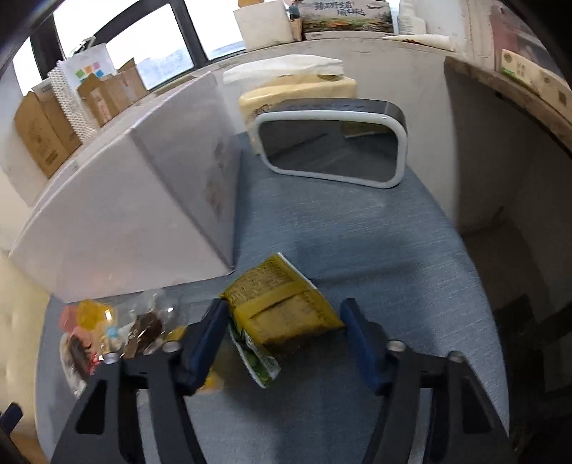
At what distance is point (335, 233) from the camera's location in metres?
0.159

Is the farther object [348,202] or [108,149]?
[348,202]

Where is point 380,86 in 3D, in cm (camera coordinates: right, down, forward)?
(19.3, -31.6, 31.4)

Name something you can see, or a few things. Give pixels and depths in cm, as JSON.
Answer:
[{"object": "box", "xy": [143, 207], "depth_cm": 9.7}, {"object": "yellow-green snack packet", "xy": [282, 310], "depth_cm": 10.9}, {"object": "beige pack", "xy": [296, 93], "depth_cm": 19.0}]

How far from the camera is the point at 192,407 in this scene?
104 millimetres

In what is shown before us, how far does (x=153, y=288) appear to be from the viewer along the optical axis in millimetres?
165

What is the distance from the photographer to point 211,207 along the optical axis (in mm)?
143

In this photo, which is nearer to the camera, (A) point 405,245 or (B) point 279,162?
(A) point 405,245

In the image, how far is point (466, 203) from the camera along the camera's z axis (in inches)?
22.46

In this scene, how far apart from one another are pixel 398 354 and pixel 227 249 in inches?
5.06

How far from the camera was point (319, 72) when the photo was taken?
0.174 meters

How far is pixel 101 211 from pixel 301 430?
0.537 feet

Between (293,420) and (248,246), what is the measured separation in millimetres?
128

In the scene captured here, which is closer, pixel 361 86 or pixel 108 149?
pixel 108 149

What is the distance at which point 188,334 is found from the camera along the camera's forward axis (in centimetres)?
8.3

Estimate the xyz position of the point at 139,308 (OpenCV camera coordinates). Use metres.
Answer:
(-0.125, 0.055, 0.158)

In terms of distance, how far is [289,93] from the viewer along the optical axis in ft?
0.626

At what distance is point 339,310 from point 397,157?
12.3 cm
